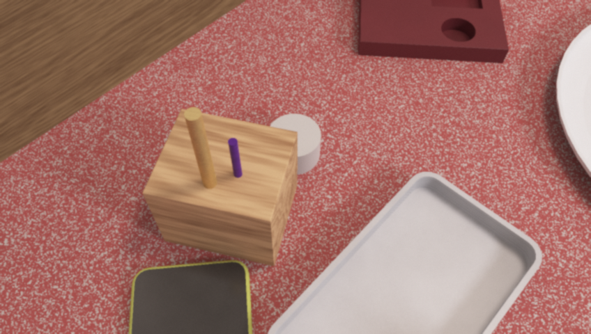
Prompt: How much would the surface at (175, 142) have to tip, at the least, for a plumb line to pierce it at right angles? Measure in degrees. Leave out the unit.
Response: 0

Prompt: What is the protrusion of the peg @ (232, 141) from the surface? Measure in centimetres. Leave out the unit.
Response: 3.4

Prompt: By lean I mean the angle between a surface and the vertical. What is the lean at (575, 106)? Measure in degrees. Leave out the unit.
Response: 73

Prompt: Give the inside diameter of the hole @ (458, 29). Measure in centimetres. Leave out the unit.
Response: 2.9

